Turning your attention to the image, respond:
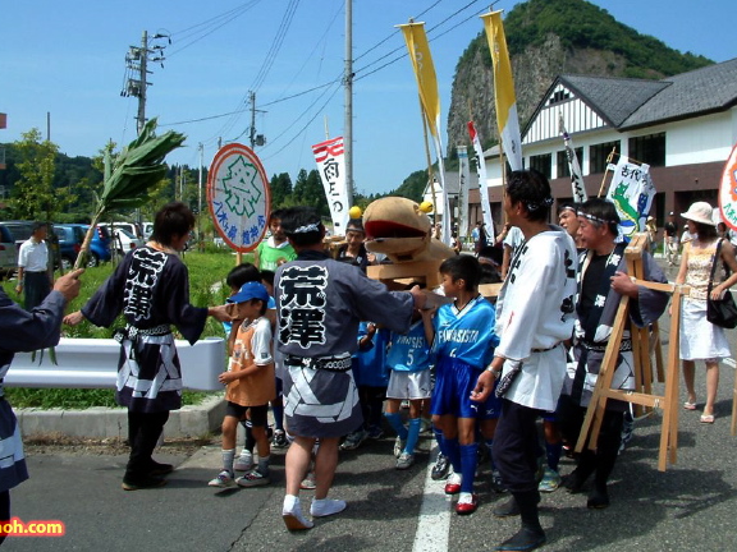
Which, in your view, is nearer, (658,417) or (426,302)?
(426,302)

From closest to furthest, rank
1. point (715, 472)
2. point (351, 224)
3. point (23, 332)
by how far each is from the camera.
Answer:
point (23, 332) → point (715, 472) → point (351, 224)

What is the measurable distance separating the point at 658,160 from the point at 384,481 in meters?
30.7

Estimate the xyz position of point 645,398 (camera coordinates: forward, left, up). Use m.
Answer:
(3.87, -1.67, -0.74)

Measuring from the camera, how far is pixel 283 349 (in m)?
3.90

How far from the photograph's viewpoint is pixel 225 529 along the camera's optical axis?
383cm

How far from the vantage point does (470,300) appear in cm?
434

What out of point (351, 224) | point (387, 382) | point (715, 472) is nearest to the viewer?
point (715, 472)

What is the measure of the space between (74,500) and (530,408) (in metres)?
3.00

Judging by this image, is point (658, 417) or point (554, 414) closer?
point (554, 414)

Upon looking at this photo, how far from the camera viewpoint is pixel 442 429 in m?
4.28

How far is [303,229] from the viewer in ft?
13.0

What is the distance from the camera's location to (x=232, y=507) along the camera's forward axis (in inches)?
163

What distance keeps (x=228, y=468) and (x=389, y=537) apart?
1368 mm

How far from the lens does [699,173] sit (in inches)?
1098

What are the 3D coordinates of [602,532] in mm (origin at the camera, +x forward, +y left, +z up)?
(3664, -1329, -1460)

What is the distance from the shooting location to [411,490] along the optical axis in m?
4.38

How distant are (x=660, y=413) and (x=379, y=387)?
8.86ft

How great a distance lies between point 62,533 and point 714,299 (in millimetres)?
5397

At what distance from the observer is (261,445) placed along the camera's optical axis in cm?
456

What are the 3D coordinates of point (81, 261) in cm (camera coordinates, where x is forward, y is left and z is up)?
(380, 168, 9)

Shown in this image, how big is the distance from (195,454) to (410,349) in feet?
6.39

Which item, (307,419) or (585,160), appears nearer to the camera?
(307,419)
